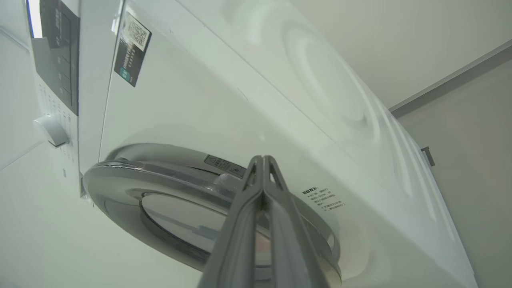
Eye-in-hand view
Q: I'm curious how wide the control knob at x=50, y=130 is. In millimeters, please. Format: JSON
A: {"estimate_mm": 28}
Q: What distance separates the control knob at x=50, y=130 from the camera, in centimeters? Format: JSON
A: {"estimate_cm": 29.3}
